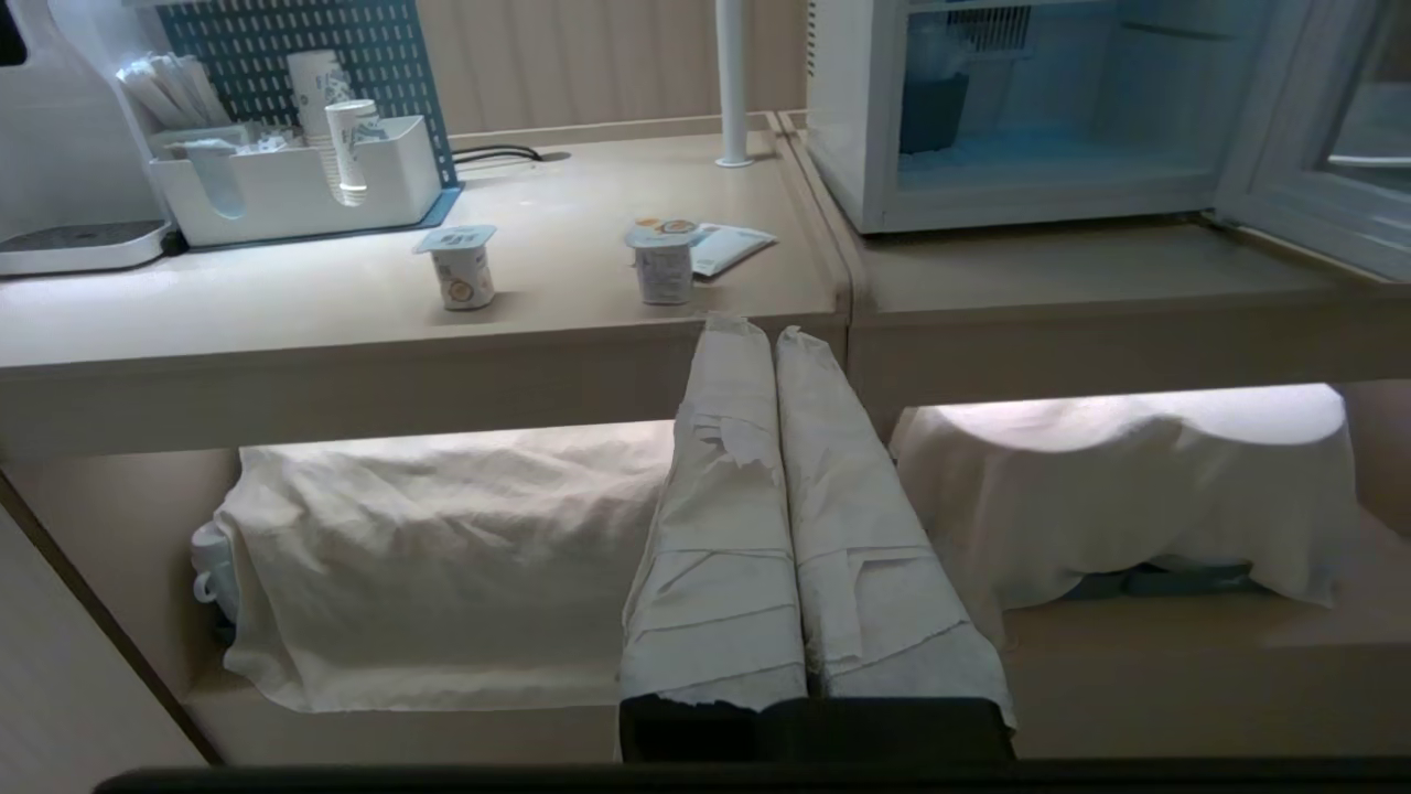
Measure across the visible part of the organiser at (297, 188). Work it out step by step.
Actual size ≈ 9.7 cm
Opposite edges: (290, 148), (306, 234)
Size in pixels = √((306 - 290)² + (234 - 148)²) = 87 px
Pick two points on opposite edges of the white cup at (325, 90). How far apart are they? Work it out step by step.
Actual size ≈ 6.2 cm
Opposite edges: (296, 97), (349, 85)
Size in pixels = √((349 - 296)² + (97 - 85)²) = 54 px
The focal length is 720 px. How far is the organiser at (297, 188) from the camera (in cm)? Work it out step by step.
Depth = focal length × actual size / size in pixels = 720 × 9.7 / 87 = 80.3 cm
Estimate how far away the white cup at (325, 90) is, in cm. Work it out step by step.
Depth = focal length × actual size / size in pixels = 720 × 6.2 / 54 = 82.7 cm
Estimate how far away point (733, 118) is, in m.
0.978
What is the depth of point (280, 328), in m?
0.648
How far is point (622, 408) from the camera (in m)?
0.652
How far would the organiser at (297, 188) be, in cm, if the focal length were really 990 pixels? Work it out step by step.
Depth = focal length × actual size / size in pixels = 990 × 9.7 / 87 = 110.4 cm
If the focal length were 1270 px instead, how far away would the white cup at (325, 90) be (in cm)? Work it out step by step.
Depth = focal length × actual size / size in pixels = 1270 × 6.2 / 54 = 145.8 cm
